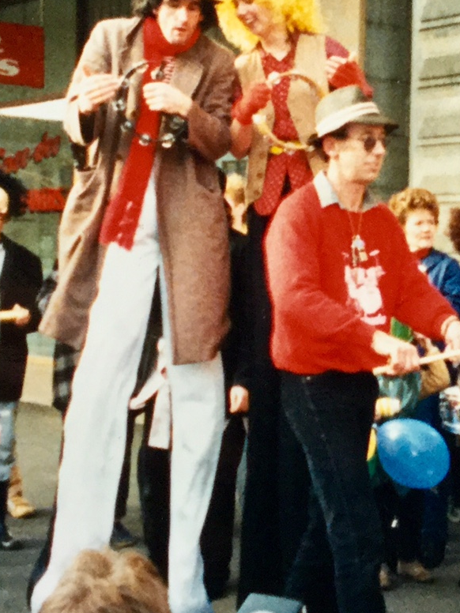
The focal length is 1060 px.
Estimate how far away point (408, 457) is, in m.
3.32
